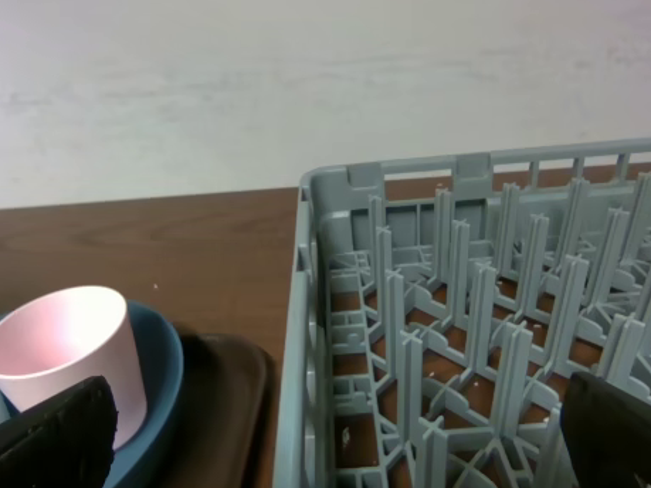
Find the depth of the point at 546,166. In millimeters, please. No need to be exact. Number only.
428
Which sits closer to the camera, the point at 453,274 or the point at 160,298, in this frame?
point at 453,274
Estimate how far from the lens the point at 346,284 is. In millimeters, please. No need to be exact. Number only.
402
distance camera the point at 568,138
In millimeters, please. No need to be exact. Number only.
572
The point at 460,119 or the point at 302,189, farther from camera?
point at 460,119
